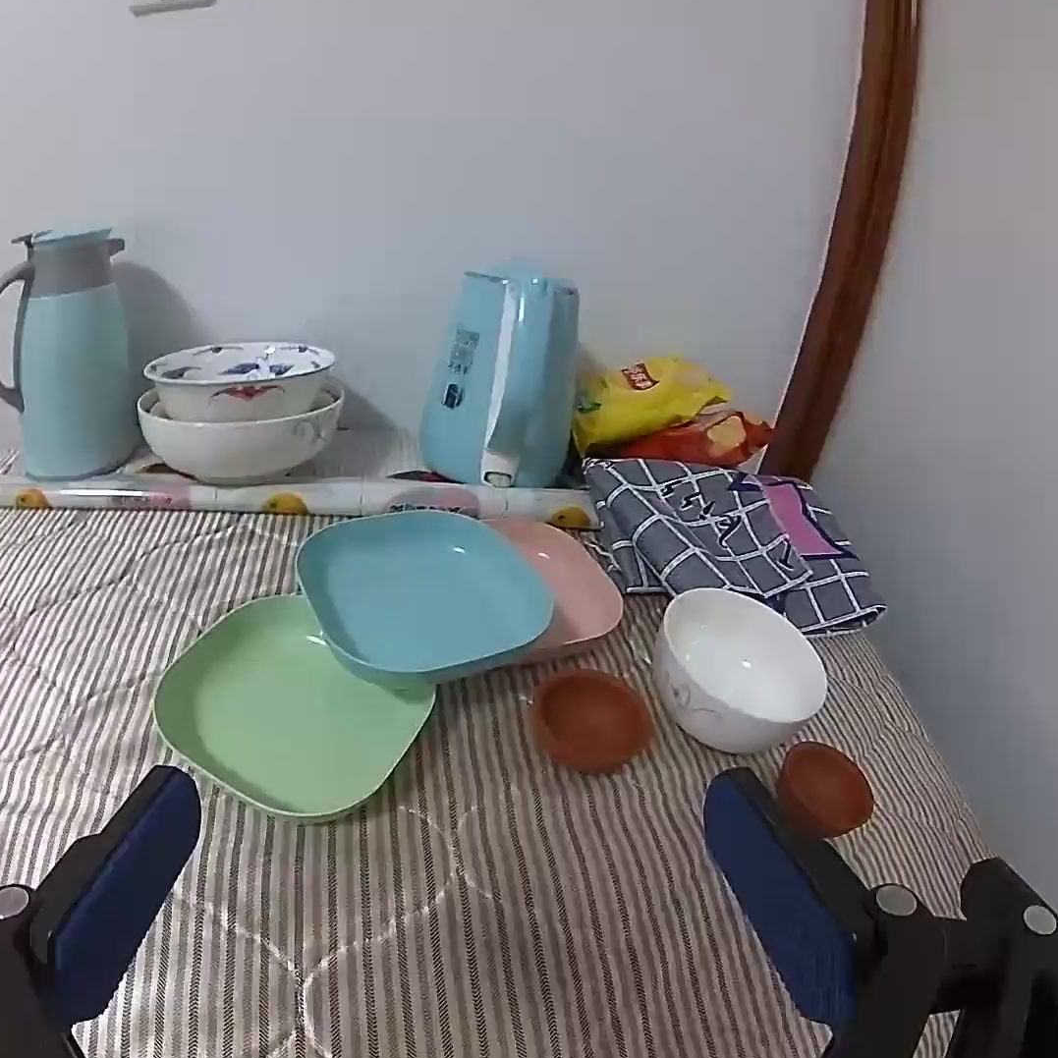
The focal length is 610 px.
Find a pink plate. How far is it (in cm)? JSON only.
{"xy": [586, 614], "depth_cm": 42.9}
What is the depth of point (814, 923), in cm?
6.5
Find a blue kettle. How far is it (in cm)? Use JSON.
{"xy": [499, 406], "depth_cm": 48.7}
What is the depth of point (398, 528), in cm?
40.8
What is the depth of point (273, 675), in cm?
35.3
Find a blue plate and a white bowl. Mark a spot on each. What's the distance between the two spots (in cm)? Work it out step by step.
Blue plate: pixel (433, 596), depth ≈ 38.4 cm
White bowl: pixel (739, 677), depth ≈ 38.8 cm
Difference across the image ≈ 22.0 cm
Depth difference = 38.8 − 38.4 = 0.4 cm
Straight-line distance = √(difference across the image² + depth difference²) = √(22.0² + 0.4²) = 22.0 cm
